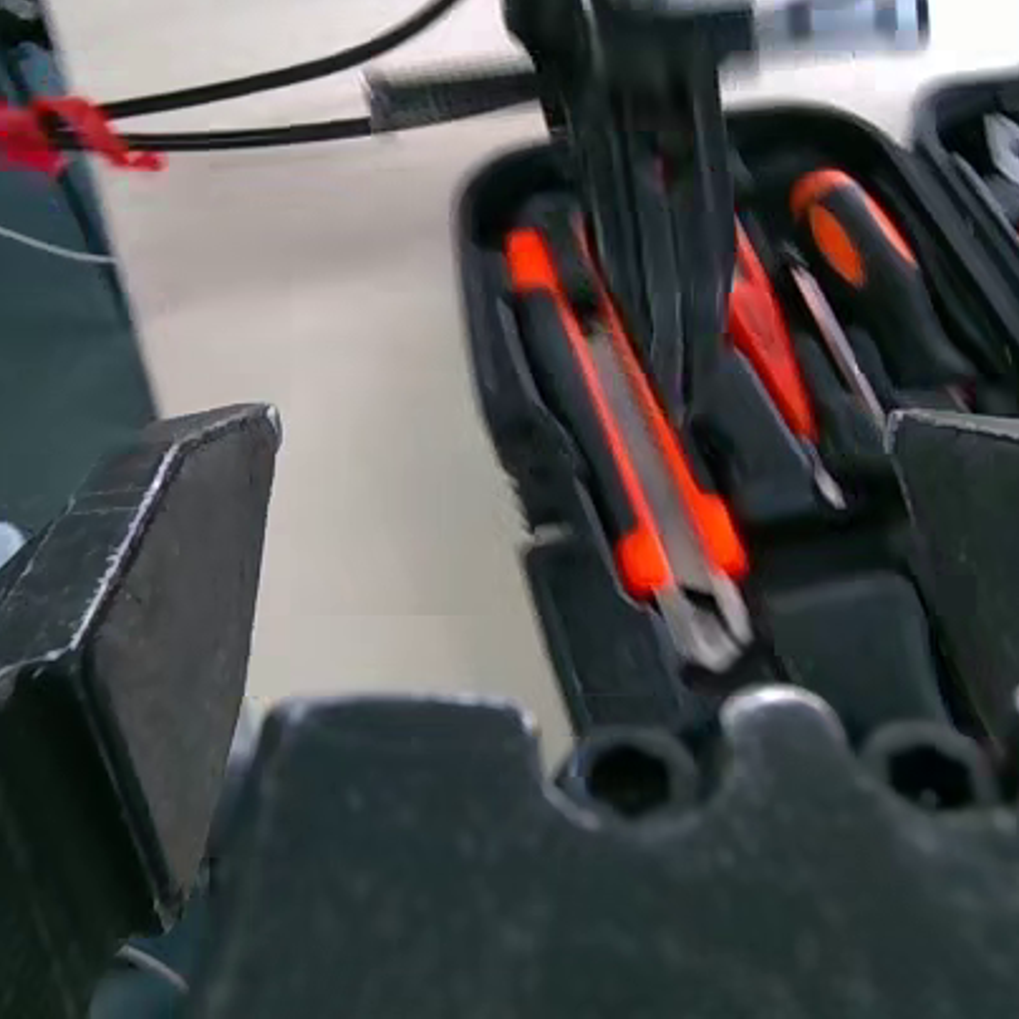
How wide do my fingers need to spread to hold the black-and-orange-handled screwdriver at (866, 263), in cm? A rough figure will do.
About 2 cm.
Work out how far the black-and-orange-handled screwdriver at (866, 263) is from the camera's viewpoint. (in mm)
About 272 mm.
